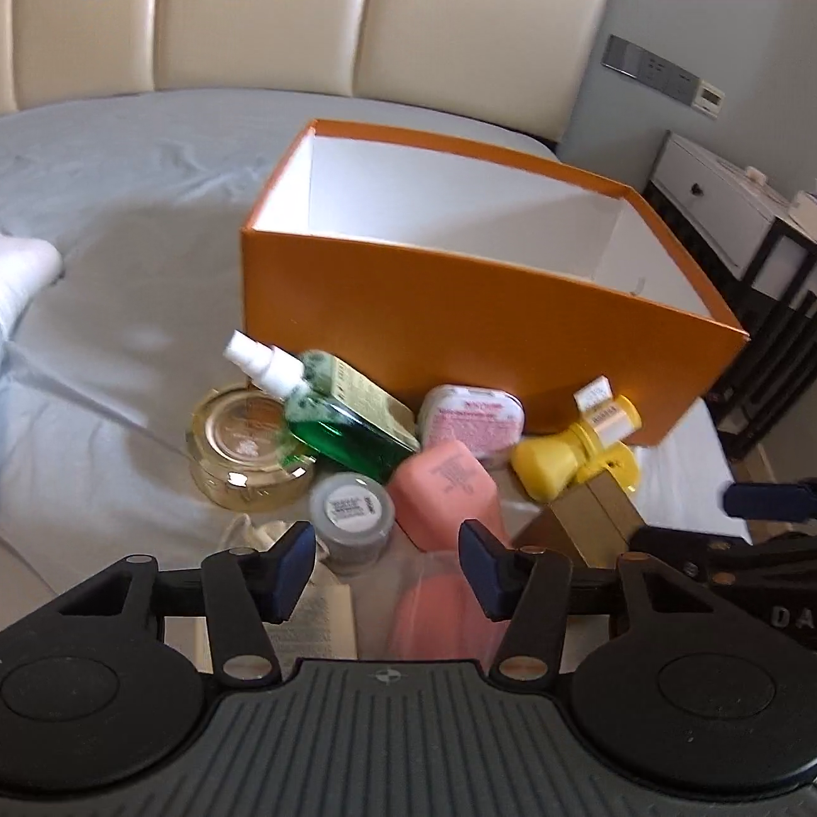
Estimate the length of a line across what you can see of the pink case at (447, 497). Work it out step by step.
True span ~ 4.8 cm
Edges: (395, 510), (496, 486)
Apparent span = sqrt((496 - 395)**2 + (510 - 486)**2) = 104 px
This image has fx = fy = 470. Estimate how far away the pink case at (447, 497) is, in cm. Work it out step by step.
Distance from the camera = focal length * true span / apparent span = 470 * 4.8 / 104 = 21.7 cm
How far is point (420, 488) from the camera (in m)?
0.202
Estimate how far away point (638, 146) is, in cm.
81.9
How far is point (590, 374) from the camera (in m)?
0.234
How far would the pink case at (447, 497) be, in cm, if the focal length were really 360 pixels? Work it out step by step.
Distance from the camera = focal length * true span / apparent span = 360 * 4.8 / 104 = 16.6 cm
